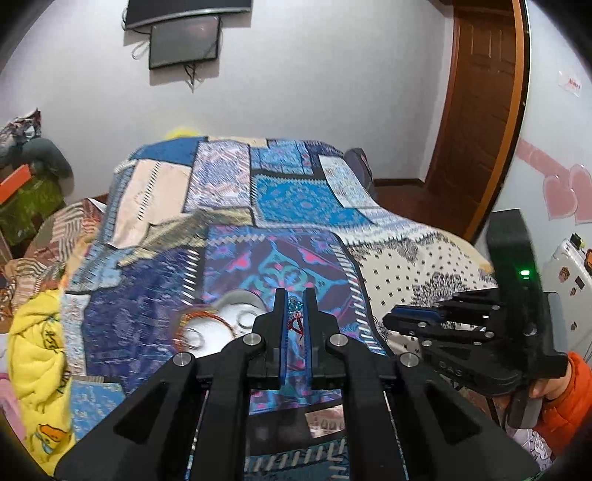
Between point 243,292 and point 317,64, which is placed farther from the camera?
point 317,64

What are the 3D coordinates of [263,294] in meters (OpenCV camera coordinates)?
(-0.037, 0.064, 0.253)

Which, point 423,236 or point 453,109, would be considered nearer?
point 423,236

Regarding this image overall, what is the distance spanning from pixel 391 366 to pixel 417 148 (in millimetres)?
2263

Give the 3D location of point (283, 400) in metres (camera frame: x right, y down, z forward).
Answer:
(-0.011, 0.144, 0.165)

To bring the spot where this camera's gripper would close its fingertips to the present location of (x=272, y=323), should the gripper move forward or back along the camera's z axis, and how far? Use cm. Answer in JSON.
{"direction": "back", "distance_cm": 4.4}

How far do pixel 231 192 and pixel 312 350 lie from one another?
0.528m

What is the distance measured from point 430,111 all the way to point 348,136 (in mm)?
946

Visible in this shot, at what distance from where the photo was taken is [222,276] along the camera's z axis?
0.852 ft

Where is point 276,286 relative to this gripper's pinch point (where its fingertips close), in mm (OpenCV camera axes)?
(-22, 22, 130)

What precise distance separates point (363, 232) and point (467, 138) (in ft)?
5.972

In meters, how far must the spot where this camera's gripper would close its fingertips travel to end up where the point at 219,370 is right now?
0.075

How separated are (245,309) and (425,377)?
188 mm

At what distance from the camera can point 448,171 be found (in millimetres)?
1645

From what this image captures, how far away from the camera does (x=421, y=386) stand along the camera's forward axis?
0.049 metres

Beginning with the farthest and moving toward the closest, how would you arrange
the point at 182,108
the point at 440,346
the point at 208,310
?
1. the point at 182,108
2. the point at 208,310
3. the point at 440,346

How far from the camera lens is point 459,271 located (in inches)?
10.97

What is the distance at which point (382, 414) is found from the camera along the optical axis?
0.043m

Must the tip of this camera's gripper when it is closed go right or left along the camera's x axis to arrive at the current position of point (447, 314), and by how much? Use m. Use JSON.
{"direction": "right", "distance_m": 0.130}

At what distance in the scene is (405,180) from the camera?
6.612ft

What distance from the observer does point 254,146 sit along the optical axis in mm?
705

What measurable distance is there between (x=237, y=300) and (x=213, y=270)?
0.066 meters

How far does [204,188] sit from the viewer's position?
0.546m

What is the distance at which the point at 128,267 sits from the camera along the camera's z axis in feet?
0.883

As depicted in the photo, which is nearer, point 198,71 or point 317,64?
point 198,71

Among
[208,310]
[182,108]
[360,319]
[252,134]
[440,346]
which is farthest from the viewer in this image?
[252,134]

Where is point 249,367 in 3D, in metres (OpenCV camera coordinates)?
(-0.015, 0.042, 0.065)
